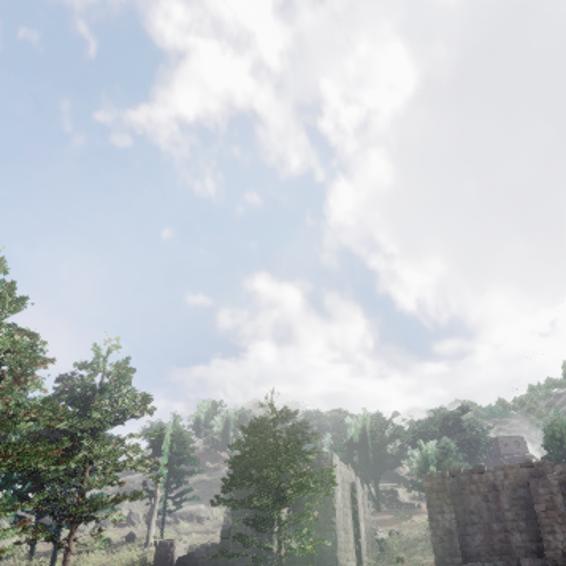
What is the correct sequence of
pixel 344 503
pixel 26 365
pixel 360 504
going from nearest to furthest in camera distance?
pixel 26 365, pixel 344 503, pixel 360 504

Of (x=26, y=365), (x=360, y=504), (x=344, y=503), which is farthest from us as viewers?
(x=360, y=504)

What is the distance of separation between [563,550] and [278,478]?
13997 mm

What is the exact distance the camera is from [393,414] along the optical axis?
64885 millimetres

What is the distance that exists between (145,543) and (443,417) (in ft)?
146

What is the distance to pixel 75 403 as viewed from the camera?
23.5m

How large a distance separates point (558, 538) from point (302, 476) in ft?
42.4

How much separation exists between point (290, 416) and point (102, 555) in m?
22.0

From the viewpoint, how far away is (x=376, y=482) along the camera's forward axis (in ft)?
206

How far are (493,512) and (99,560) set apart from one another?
950 inches

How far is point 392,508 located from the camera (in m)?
67.4

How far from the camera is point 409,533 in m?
40.2

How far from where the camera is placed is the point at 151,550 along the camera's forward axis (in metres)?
33.3

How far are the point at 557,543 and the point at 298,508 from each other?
1274cm

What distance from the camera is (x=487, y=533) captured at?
911 inches

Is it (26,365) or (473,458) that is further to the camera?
(473,458)

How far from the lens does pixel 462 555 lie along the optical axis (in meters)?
23.2

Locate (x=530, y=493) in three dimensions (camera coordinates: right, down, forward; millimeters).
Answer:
(12039, 10394, 23088)

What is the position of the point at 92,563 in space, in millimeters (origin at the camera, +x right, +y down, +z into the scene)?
(-11223, 16998, 29766)

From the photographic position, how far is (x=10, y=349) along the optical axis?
15303 mm

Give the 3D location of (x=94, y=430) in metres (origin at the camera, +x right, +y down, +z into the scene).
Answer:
(-8.27, 6.77, 22.63)

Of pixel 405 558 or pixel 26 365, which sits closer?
pixel 26 365
